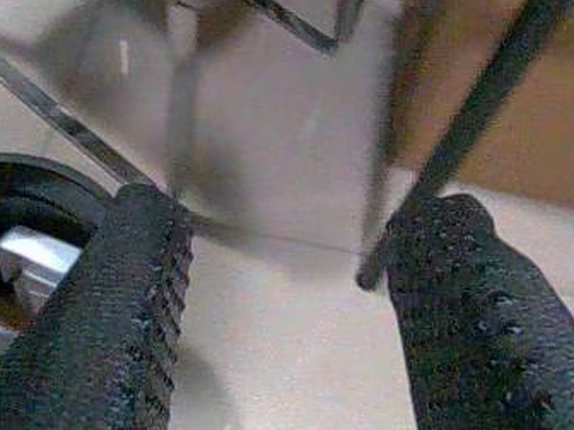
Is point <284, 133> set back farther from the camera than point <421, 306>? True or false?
True.
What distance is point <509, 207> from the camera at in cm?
It's roughly 93.8 centimeters from the lens.
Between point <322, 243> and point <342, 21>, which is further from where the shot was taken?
Point <342, 21>, by depth.
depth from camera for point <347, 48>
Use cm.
It's 101.6 centimeters away.
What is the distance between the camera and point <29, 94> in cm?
Roughly 88.8 centimeters from the viewpoint.
